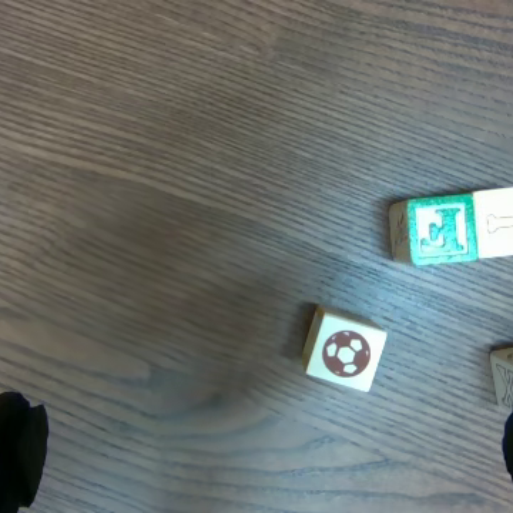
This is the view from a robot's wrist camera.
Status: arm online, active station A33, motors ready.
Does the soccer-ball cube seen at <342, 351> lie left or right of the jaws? right
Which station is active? The active station is A33.
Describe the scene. Several small wooden blocks with printed faces sit on a grey-brown wood-grain surface. One block near the middle shows a soccer ball, two blocks sit side by side at the right, and another is partly cut off at the right edge. Black gripper fingertips show at the lower left and right edges.
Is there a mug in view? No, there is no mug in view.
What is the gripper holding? Nothing.
